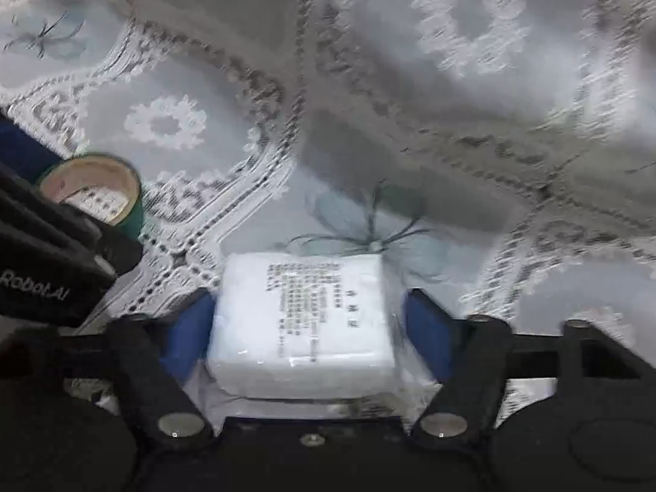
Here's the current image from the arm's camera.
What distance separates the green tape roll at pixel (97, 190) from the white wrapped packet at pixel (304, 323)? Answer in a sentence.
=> Going straight from the green tape roll to the white wrapped packet covers 8.8 centimetres.
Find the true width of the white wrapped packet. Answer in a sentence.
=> The true width of the white wrapped packet is 4.9 centimetres.
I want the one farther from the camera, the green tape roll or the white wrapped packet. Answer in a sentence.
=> Between the green tape roll and the white wrapped packet, the greater distance from the camera belongs to the green tape roll.
